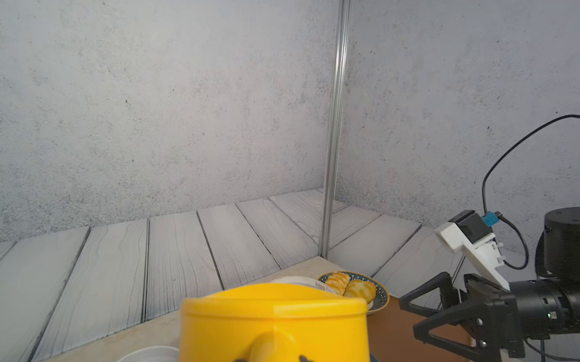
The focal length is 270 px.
Input: Let me check the distance from the spot at [472, 302] to the spot at [6, 351]. (Unit: cm) Use a full sentence.
Output: From the spot at [472, 302] to the spot at [6, 351] it is 79.5 centimetres.
Input: Which of these is closer to the viewer: the spot at [523, 324] or the spot at [95, 76]? Use a full sentence.
Output: Out of the spot at [523, 324] and the spot at [95, 76], closest to the camera is the spot at [523, 324].
Input: Are the camera and the spot at [407, 85] more than 200 centimetres apart? Write 1 for yes and 0 for no.
Output: 0
Input: How far away from the viewer does the spot at [37, 22] sit? (Unit: cm) Use a full sentence.
Output: The camera sees the spot at [37, 22] at a depth of 45.6 centimetres.
